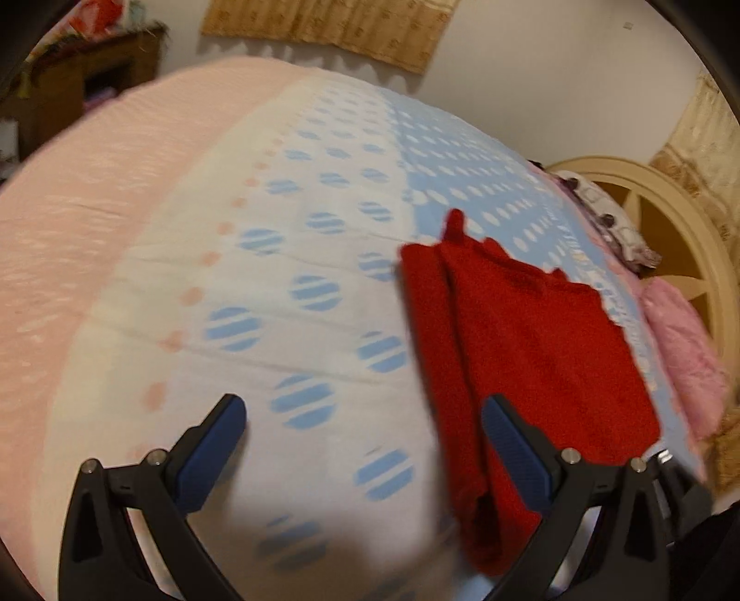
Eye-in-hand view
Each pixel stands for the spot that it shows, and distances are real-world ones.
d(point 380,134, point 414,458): 42.6 cm
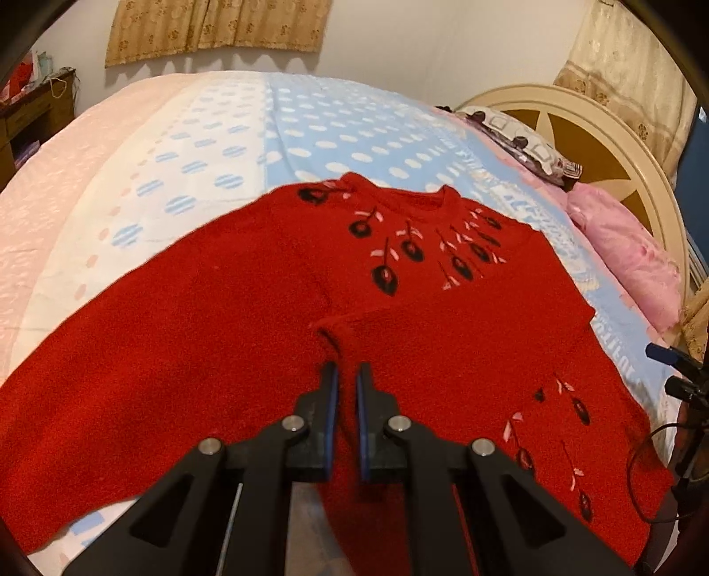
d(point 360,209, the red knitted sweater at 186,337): 18.9 cm
